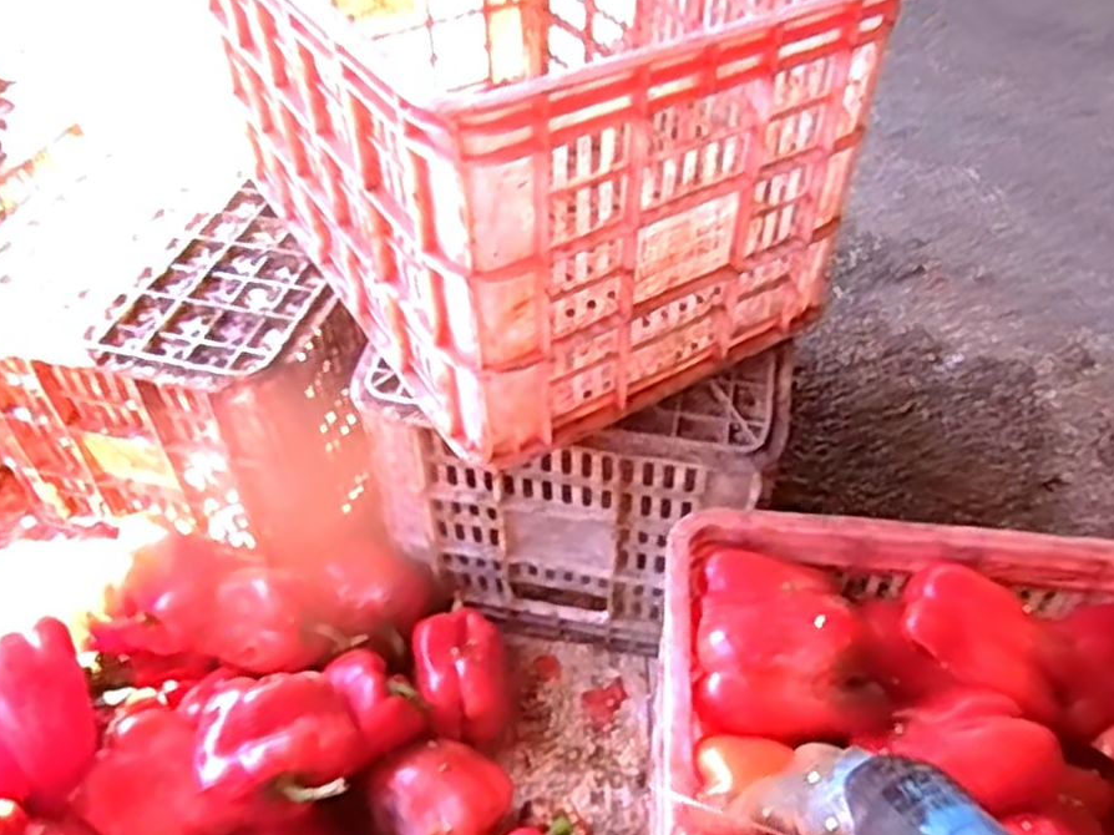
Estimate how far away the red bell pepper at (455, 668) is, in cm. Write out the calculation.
Edge pixels: (463, 606), (463, 742)
Physical size ≈ 12.0 cm
Size in pixels = 742 - 606 = 136 px
Focal length ≈ 930 px
Distance from the camera = focal length · physical size / size in pixels = 930 · 12.0 / 136 = 82.1 cm
